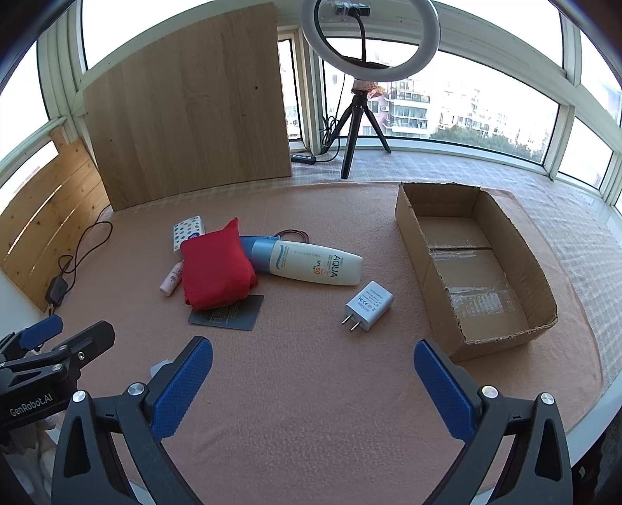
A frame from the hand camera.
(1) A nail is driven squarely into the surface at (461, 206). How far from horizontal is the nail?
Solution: 11 deg.
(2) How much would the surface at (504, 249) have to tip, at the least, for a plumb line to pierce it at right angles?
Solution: 82 deg.
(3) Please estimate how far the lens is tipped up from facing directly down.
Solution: 43 deg.
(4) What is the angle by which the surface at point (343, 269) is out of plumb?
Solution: 52 deg.
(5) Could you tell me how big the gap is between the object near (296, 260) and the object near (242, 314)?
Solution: 3.0 cm.
